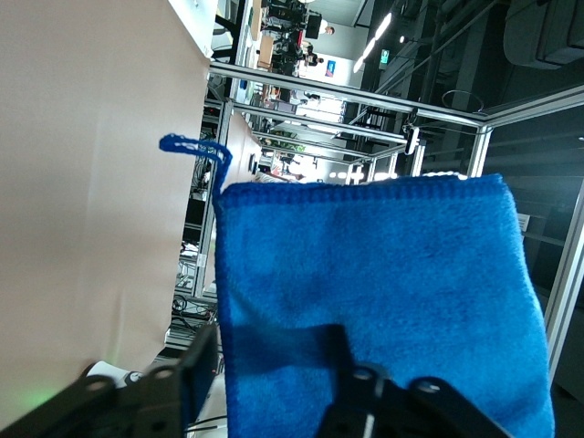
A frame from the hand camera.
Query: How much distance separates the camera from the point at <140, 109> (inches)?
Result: approximately 34.4 in
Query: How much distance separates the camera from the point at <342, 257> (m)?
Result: approximately 0.144 m
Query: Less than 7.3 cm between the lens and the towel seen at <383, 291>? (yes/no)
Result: no
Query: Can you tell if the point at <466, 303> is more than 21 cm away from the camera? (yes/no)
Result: no
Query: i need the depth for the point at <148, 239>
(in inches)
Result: approximately 43.4 in
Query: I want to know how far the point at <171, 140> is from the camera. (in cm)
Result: approximately 15.7 cm
